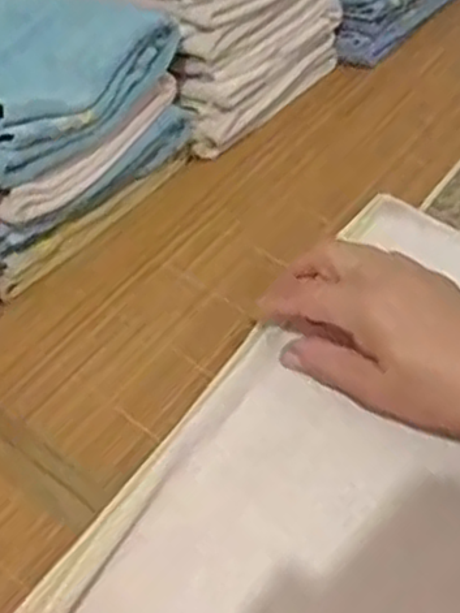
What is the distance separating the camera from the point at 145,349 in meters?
0.495

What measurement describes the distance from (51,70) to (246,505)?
282mm

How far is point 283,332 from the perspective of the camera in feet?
1.620

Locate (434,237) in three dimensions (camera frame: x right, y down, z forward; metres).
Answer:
(0.128, -0.044, 0.561)

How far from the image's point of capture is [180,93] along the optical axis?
0.595 meters

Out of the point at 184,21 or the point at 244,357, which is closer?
the point at 244,357

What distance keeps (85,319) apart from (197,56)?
7.67 inches

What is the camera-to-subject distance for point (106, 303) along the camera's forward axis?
521 millimetres

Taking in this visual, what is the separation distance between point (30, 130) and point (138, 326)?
0.127 m

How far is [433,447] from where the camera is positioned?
0.457 meters

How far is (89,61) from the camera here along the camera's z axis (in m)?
0.531

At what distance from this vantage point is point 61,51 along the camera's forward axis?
0.541 m

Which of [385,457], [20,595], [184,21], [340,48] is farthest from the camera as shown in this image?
[340,48]

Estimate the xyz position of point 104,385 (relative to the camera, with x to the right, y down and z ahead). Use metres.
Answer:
(-0.067, 0.042, 0.478)

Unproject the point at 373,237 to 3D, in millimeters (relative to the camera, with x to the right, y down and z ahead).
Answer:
(91, -44, 566)

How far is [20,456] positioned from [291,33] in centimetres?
36.6

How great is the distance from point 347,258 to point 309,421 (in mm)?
86

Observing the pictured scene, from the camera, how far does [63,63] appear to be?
0.532 m

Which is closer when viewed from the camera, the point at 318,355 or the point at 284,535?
the point at 284,535

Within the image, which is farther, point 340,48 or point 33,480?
point 340,48

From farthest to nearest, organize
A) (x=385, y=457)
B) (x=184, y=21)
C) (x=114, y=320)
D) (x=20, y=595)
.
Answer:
1. (x=184, y=21)
2. (x=114, y=320)
3. (x=385, y=457)
4. (x=20, y=595)

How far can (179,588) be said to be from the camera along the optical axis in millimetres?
404

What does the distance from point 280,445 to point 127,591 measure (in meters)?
0.105
